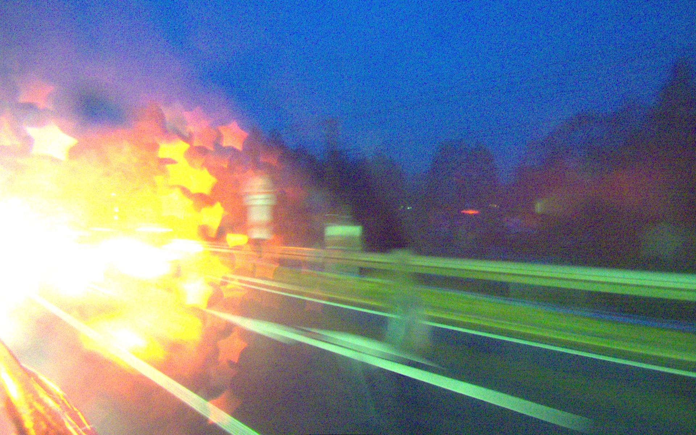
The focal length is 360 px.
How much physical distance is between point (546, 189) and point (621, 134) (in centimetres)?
1005

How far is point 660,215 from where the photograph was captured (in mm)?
36142

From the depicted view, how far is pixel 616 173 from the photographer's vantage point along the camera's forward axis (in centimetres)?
3966

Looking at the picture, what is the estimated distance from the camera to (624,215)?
3633cm

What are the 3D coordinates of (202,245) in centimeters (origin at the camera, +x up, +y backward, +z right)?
(-61, -755, -293)

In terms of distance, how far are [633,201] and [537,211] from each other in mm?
9339

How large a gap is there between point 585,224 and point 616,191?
467 centimetres

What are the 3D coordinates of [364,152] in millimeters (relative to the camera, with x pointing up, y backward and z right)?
(3086, -17952, 1080)

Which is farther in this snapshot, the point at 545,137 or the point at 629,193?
the point at 545,137

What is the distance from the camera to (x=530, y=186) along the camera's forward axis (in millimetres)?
42174

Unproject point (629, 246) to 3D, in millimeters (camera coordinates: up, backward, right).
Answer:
(-3039, -37217, 29549)

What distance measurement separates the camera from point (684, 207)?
3374cm

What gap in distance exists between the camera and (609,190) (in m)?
40.0

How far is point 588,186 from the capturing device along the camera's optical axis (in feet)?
132

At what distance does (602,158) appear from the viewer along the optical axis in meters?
39.8

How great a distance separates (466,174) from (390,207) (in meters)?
6.63

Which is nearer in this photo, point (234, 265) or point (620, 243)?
point (234, 265)

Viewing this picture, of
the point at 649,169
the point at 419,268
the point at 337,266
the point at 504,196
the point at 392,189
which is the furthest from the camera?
the point at 649,169

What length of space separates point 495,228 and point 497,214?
2542mm

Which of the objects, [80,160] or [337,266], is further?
[80,160]

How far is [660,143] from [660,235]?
940 centimetres

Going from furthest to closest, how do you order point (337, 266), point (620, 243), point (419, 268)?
point (620, 243) → point (337, 266) → point (419, 268)

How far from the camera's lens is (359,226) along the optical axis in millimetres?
23952
